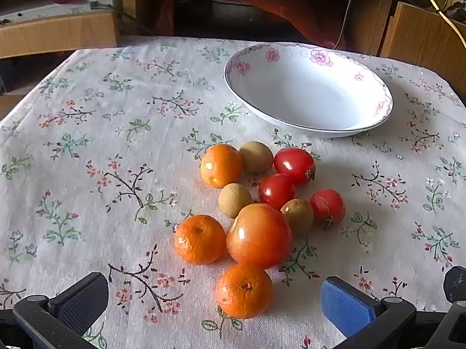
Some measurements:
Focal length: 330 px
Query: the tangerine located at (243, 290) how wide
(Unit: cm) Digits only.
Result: 3.3
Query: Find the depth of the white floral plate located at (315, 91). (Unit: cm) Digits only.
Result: 35.9
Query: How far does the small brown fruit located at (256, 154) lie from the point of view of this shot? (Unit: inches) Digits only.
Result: 10.4
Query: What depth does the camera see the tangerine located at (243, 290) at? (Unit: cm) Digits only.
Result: 18.3
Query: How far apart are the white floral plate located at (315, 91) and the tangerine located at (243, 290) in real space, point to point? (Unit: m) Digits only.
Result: 0.269
